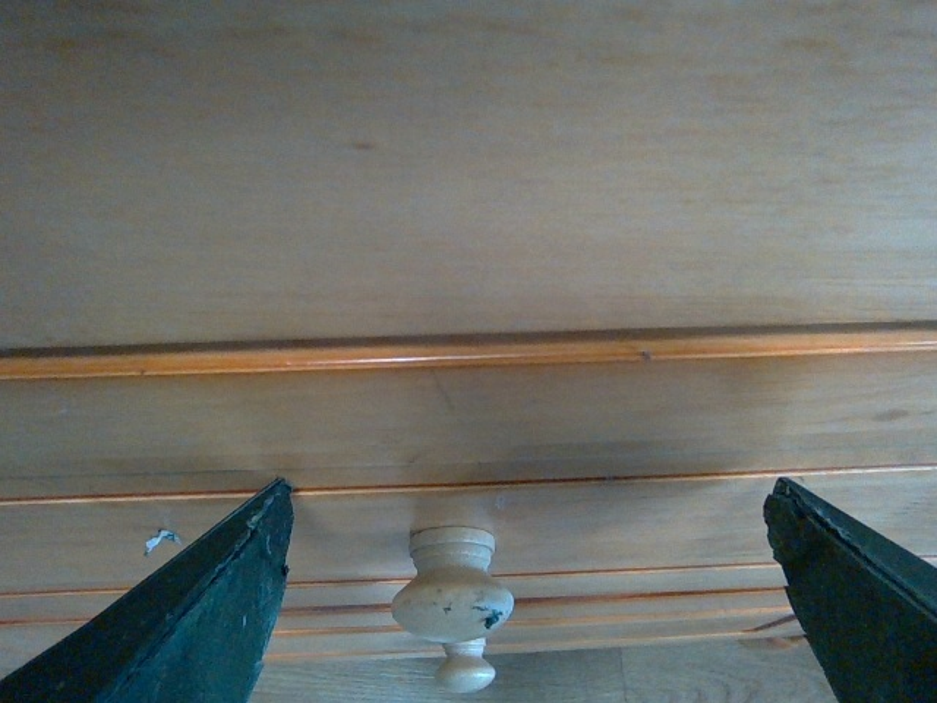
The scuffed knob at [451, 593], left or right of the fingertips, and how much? left 1.1 cm
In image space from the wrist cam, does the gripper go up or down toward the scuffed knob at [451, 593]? down
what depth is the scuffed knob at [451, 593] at 10.9 cm
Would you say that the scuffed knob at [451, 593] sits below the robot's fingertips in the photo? yes
